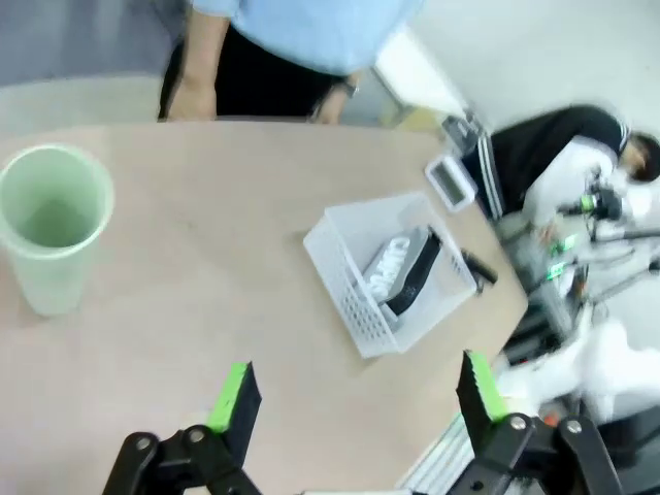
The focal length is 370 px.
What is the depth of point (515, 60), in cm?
281.3
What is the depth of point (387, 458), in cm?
46.9
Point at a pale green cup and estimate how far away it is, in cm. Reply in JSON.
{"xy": [56, 190], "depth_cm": 22.4}
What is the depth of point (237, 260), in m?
0.457
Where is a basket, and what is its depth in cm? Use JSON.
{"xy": [365, 221], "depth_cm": 62.1}
